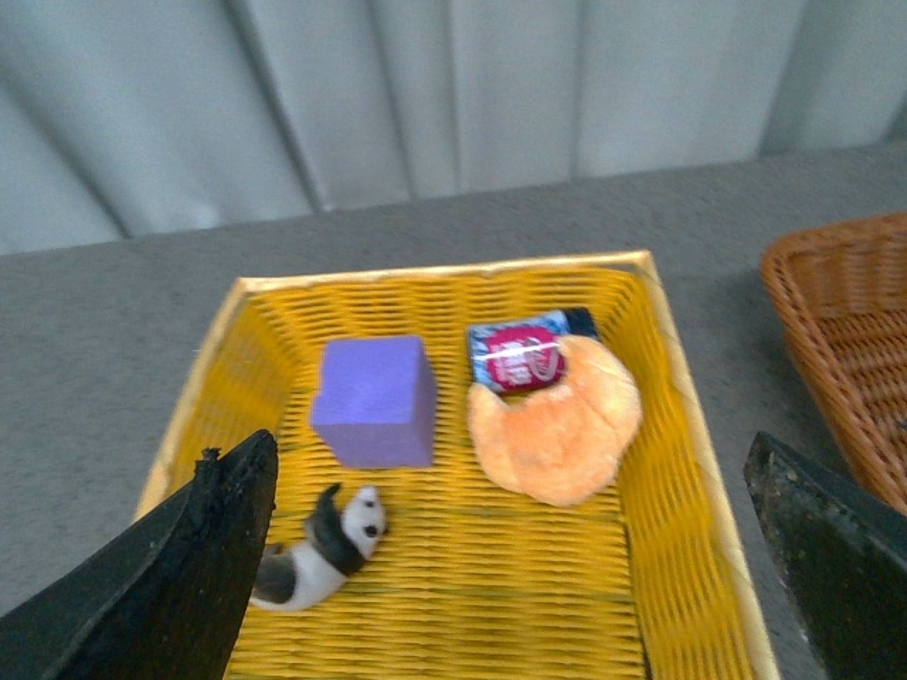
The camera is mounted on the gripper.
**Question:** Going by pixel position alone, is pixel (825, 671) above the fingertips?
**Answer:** No.

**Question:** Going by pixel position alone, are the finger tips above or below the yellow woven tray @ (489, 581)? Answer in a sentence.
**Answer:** In the picture, the finger tips are above the yellow woven tray @ (489, 581).

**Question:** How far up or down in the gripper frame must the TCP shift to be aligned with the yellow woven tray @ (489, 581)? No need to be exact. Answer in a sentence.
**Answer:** In end-effector coordinates, the vertical delta from the gripper's pointing axis to the yellow woven tray @ (489, 581) is 8 in down.

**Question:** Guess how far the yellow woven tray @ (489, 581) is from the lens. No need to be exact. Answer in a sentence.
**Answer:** The camera sees the yellow woven tray @ (489, 581) at a depth of 12 in.

